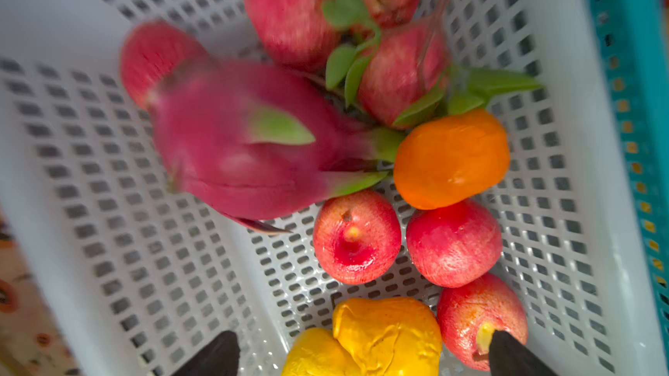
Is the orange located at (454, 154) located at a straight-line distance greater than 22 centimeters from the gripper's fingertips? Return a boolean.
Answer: false
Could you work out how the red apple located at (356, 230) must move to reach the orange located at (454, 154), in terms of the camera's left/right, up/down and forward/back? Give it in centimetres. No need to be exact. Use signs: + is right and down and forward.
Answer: +5, -4, -4
